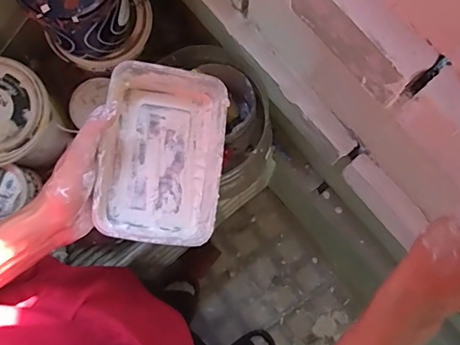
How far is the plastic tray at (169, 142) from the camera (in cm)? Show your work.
Endpoints: (171, 66), (150, 242)
Real size ~ 17.6 cm
Size in pixels = sqrt((171 - 150)**2 + (242 - 66)**2) = 177 px
Focal length ~ 460 px
Depth = focal length * real size / size in pixels = 460 * 17.6 / 177 = 45.7 cm
